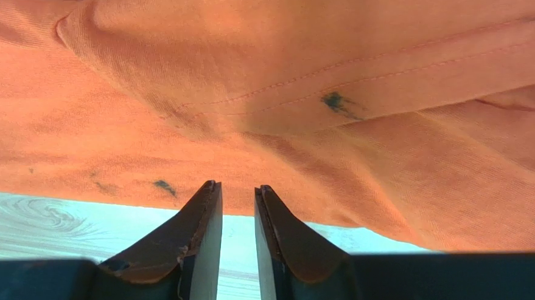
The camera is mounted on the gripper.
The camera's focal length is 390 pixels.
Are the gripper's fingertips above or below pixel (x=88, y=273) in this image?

above

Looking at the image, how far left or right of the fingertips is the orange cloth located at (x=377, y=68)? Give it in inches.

2 to the right

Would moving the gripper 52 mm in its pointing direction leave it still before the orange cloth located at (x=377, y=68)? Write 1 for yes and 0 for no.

0

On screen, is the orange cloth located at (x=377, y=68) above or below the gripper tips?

above

